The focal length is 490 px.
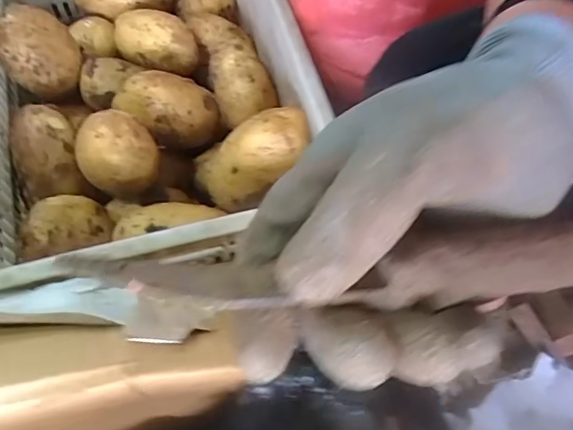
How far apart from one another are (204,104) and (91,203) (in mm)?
176

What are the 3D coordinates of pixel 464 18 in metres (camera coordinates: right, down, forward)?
(0.125, -0.139, 0.351)

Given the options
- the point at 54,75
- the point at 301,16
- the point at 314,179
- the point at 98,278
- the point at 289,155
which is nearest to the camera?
the point at 314,179

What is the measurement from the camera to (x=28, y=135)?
0.540 metres

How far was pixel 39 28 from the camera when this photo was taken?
0.591 meters

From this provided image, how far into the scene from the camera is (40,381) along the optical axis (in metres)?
0.287

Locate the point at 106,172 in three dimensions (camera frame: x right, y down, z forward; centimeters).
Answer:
(-18.1, -4.3, 49.5)

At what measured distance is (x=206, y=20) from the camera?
0.705m

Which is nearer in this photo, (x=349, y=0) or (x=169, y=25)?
(x=349, y=0)

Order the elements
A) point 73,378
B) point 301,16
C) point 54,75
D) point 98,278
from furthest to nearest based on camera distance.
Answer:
point 54,75
point 301,16
point 98,278
point 73,378

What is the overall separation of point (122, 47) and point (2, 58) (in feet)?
0.482

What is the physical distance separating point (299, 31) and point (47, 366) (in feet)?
1.338

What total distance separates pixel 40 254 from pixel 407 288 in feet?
1.412

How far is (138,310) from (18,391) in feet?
0.297

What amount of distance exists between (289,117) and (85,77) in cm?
29.6

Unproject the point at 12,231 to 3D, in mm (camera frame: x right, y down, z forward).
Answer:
(-291, 17, 520)

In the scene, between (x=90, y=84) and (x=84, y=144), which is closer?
(x=84, y=144)

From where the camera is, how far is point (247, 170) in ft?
1.613

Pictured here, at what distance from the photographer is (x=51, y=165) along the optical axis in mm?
539

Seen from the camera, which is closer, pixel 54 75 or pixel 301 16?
pixel 301 16

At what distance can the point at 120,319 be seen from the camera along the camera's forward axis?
0.340 meters

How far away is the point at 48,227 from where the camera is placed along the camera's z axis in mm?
486

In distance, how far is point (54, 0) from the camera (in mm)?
757
